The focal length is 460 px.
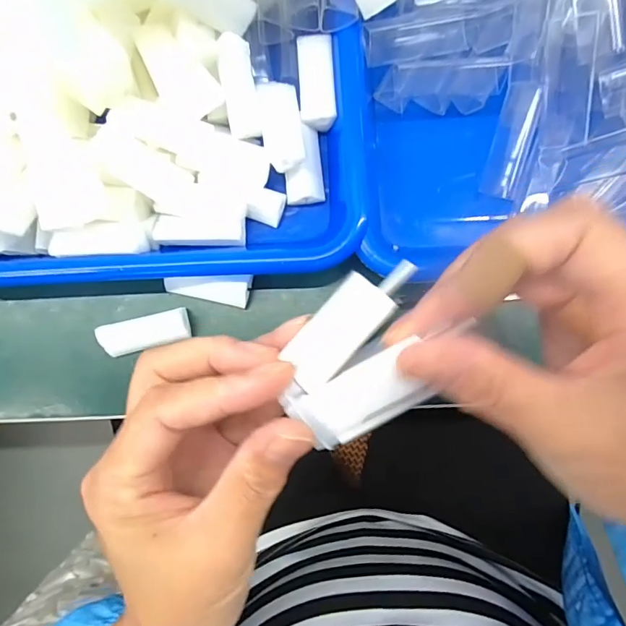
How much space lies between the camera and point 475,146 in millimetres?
251

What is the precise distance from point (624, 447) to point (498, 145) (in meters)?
0.164

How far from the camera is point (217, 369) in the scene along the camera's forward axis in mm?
178

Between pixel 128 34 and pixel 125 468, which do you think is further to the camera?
pixel 128 34

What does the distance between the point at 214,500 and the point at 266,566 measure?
204mm

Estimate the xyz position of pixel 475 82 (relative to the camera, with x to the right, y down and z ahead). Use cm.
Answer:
(8.7, -12.4, 24.6)

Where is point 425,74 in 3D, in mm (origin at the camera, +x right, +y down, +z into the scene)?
(61, -129, 249)

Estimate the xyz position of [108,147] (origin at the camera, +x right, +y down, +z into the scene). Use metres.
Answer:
(-0.095, -0.077, 0.214)

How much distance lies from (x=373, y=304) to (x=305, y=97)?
0.130 m

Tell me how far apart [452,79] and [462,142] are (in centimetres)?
3.3

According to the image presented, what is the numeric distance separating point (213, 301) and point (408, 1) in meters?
0.186

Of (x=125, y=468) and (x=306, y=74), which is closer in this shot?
(x=125, y=468)

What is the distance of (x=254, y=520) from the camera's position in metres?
0.167

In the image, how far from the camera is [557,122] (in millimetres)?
227

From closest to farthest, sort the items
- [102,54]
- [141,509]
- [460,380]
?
[460,380] → [141,509] → [102,54]

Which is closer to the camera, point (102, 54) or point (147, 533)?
point (147, 533)

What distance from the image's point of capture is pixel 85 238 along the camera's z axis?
9.21 inches

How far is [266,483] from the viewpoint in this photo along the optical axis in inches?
6.50

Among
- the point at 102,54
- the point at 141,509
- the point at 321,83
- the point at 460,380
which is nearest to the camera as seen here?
the point at 460,380

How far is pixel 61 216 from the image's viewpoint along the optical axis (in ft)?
0.719

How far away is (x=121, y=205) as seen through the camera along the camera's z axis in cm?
22.7

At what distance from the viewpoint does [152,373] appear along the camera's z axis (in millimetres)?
184

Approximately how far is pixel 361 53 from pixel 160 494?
0.226m
